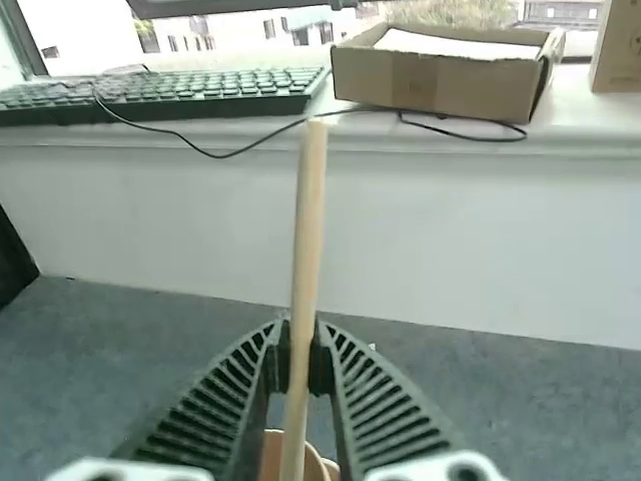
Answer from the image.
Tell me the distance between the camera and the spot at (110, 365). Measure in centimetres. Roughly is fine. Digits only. 60
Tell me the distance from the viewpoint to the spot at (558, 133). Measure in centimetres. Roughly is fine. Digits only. 37
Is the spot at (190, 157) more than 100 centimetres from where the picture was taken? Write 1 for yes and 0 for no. 0
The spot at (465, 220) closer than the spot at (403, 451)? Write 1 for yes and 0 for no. 0
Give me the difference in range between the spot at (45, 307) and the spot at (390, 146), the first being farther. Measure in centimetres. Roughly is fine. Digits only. 32
